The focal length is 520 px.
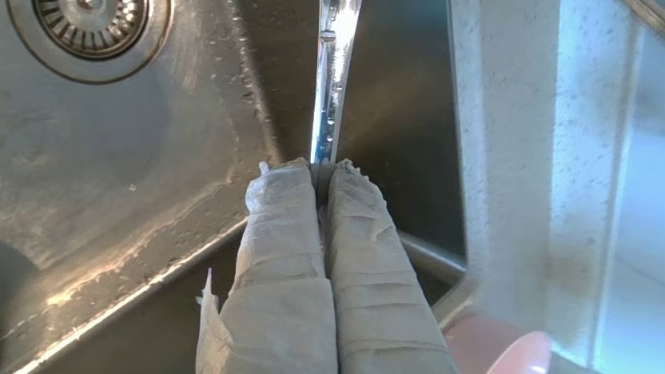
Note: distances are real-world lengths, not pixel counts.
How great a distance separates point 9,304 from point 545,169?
0.437m

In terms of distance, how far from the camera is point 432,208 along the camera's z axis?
41.4 centimetres

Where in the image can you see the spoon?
(335, 39)

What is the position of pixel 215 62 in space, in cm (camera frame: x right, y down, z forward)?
(-10.1, -10.6, 43.6)

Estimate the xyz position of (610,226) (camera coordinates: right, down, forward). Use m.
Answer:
(0.227, 0.033, 0.453)

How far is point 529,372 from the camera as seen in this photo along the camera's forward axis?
0.416m

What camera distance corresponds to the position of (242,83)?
0.459 meters

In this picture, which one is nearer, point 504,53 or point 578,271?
point 504,53

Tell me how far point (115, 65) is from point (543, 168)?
34.9 centimetres

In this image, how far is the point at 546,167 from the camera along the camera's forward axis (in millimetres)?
443

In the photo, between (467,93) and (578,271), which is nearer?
(467,93)

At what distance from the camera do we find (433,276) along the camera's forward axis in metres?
0.423

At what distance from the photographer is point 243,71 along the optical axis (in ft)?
1.501

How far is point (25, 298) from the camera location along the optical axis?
1.208 feet

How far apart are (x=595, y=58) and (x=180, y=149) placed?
1.060ft

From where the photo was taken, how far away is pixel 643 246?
443mm

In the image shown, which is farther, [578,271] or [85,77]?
[578,271]

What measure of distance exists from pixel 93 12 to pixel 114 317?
9.82 inches
